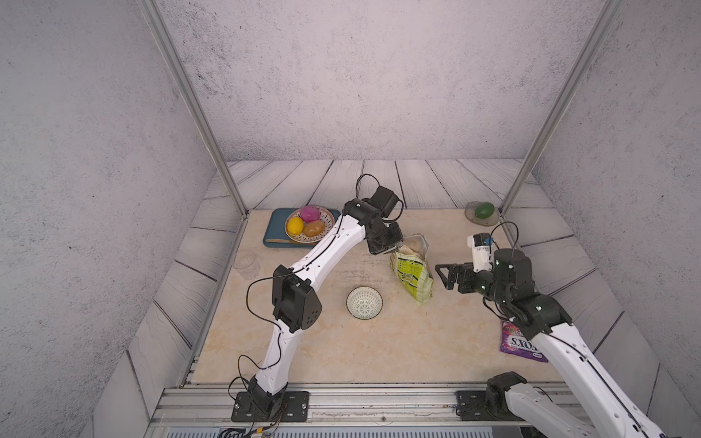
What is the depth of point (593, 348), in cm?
80.6
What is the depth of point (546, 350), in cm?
48.6
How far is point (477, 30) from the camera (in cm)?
76.4
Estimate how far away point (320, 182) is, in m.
1.16
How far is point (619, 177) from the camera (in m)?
0.72
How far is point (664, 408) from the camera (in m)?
0.62
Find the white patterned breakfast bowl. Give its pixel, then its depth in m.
(363, 302), 0.940 m
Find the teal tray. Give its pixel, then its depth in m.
(275, 229), 1.160 m
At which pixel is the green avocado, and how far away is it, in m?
(485, 210), 1.181 m
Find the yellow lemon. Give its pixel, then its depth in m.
(295, 225), 1.112 m
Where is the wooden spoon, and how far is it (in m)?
(269, 239), 1.129 m
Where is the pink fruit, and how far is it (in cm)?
(310, 212), 113.5 cm
